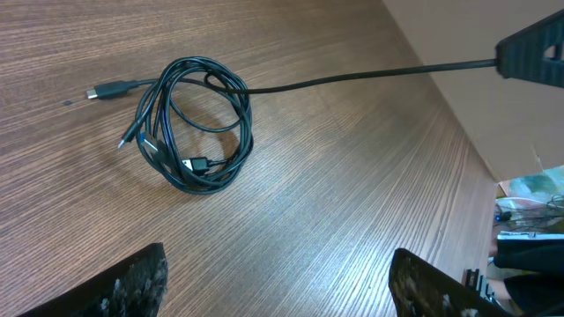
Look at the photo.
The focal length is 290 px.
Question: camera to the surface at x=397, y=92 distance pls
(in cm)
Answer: 60.4 cm

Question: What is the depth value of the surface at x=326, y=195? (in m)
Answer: 0.370 m

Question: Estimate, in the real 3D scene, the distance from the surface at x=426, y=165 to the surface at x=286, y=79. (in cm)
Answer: 35.1 cm

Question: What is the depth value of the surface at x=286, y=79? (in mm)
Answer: 402 mm

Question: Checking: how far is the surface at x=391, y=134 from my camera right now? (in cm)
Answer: 52.6 cm

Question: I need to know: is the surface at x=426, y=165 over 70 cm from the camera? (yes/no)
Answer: no

